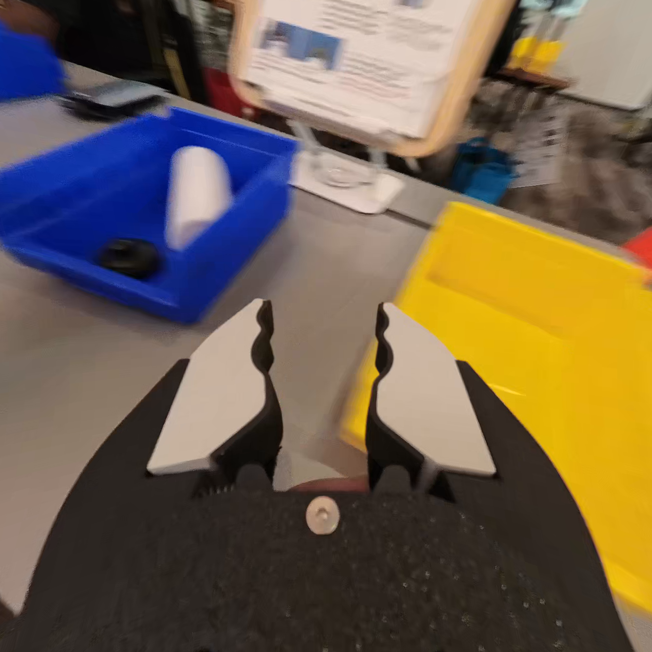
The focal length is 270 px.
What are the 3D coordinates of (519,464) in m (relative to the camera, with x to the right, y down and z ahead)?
(0.043, 0.031, 0.061)

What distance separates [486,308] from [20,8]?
4.424ft

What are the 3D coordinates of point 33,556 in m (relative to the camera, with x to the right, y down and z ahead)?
(-0.193, 0.151, 0.180)

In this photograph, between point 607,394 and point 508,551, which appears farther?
point 607,394

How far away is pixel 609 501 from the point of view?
20.5 centimetres

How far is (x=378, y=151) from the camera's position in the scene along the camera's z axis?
0.445 meters

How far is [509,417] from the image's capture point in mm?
72

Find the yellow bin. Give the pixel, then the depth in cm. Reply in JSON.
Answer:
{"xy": [529, 335], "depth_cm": 35.1}

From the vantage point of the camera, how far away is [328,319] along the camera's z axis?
0.330m

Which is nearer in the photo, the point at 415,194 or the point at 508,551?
the point at 508,551

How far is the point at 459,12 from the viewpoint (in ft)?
1.057

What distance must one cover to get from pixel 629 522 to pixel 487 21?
505 mm

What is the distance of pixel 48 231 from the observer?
0.304 m

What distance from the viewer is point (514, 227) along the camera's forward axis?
0.313 metres

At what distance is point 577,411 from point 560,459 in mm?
52

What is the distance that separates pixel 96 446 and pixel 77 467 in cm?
1.7

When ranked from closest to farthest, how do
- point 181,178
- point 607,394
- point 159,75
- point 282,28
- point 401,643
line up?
point 401,643 → point 607,394 → point 181,178 → point 282,28 → point 159,75

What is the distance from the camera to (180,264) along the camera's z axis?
0.778ft

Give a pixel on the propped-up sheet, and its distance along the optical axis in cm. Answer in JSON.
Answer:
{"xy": [352, 63], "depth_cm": 36.7}
